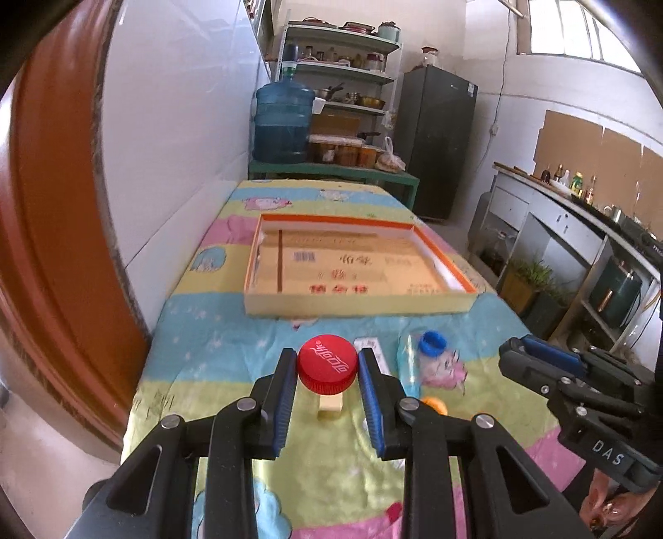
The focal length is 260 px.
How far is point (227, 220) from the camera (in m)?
0.472
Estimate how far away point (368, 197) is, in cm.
71.5
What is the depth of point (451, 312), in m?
0.313
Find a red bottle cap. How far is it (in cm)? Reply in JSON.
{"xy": [325, 360], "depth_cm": 11.6}
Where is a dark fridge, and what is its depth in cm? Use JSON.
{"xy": [436, 109], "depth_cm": 158.7}
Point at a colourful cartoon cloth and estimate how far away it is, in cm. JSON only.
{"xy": [327, 485], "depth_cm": 14.2}
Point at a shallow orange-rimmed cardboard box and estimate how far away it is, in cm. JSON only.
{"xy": [311, 266], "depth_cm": 35.3}
